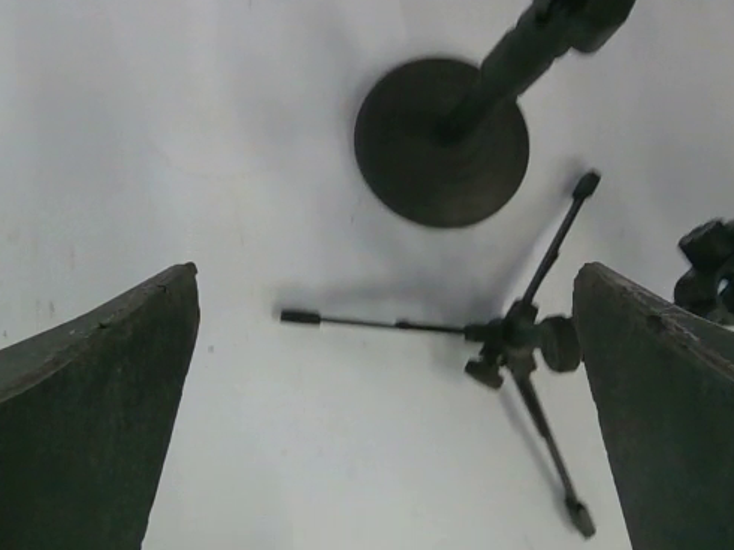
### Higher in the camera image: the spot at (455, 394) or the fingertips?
The fingertips

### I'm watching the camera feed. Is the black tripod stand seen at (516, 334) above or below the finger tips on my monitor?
Below

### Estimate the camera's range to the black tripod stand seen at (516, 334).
34.8 centimetres

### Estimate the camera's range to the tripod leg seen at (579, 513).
36.5 centimetres

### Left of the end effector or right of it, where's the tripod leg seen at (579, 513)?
Right

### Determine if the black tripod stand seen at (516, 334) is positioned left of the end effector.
No

